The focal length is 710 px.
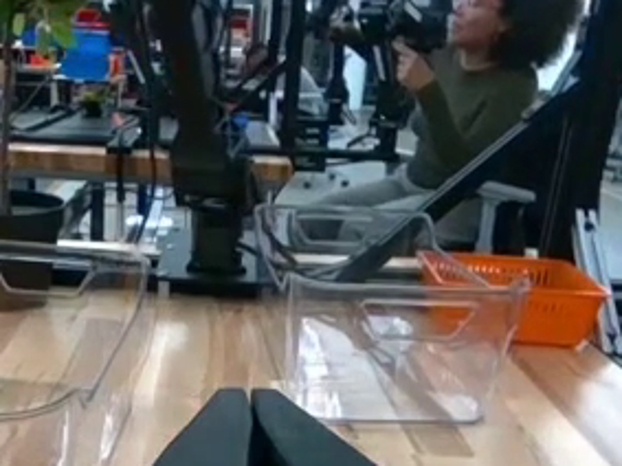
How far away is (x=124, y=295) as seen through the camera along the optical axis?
0.734 meters

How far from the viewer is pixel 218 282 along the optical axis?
2.437ft

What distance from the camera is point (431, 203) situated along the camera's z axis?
77.7cm

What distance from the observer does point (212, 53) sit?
65.0 centimetres

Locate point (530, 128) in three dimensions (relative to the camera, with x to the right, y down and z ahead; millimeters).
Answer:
(218, -103, 779)

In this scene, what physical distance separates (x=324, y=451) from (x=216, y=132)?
2.039 ft

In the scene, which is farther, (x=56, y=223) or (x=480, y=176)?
(x=480, y=176)

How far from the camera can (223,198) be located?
73.7cm

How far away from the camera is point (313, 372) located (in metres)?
0.519

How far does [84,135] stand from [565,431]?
165.3cm

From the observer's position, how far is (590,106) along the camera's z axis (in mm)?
766

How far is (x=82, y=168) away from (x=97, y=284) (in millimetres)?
1038

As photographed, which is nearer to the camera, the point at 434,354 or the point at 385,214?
the point at 434,354

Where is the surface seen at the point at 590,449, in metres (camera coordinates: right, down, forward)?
(0.194, 0.153, 0.525)

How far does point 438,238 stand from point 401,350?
0.311 m

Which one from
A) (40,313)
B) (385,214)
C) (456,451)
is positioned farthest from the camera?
(385,214)

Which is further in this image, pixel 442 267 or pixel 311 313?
pixel 442 267

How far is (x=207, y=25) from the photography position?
2.081 ft

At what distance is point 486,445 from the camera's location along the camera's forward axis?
0.514m

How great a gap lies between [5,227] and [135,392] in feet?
0.702

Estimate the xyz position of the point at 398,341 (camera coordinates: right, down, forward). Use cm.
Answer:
(6.1, 7.8, 52.0)

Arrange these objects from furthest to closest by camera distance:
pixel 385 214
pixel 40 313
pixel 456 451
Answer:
1. pixel 385 214
2. pixel 40 313
3. pixel 456 451

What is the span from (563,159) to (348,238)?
22.8cm
